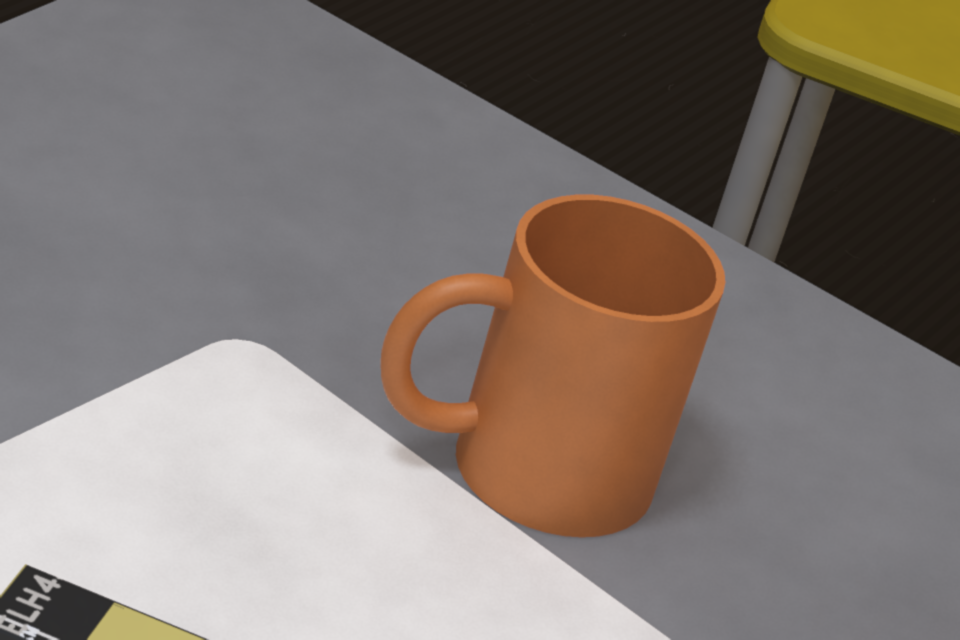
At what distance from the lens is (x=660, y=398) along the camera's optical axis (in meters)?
0.84

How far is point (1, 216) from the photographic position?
0.94 metres

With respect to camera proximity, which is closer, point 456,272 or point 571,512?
point 571,512

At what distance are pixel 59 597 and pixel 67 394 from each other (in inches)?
7.79

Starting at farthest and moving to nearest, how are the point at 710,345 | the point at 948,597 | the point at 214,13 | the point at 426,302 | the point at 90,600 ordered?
1. the point at 214,13
2. the point at 710,345
3. the point at 948,597
4. the point at 426,302
5. the point at 90,600

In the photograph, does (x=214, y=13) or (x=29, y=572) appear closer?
(x=29, y=572)

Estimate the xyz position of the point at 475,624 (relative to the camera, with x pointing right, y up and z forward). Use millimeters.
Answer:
(-1, -96, 822)

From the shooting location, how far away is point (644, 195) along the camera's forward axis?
3.458 ft

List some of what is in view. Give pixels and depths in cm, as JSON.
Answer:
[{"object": "mug", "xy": [571, 362], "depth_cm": 82.8}]

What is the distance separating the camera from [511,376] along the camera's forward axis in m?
0.85

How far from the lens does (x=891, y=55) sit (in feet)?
6.32

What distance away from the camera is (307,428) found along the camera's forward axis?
883 mm

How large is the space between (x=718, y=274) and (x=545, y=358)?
0.07 metres

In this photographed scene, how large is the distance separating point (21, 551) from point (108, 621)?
0.13 m

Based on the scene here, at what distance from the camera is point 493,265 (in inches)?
38.93

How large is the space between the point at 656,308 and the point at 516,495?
8.1 cm

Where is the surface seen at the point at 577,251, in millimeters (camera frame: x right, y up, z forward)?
(33, 23, 880)

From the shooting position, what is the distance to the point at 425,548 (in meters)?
0.85
